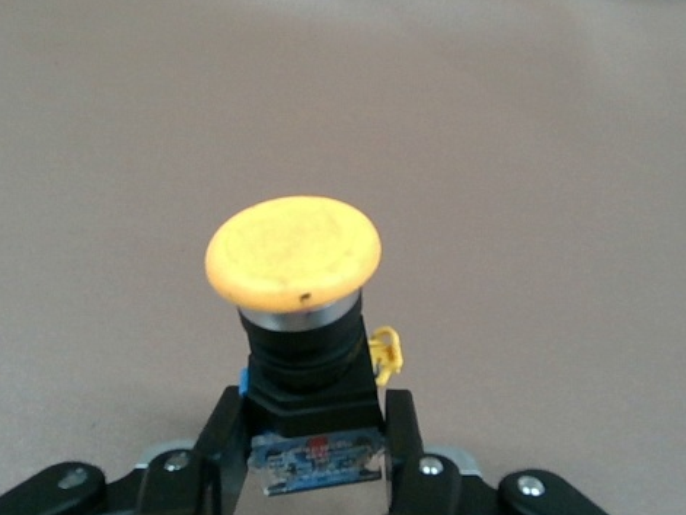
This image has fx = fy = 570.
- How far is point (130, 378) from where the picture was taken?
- 225mm
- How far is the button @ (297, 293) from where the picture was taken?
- 114mm
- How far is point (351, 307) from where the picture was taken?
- 128mm
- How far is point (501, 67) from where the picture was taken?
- 354mm
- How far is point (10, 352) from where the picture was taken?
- 232mm
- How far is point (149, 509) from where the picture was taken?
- 102mm
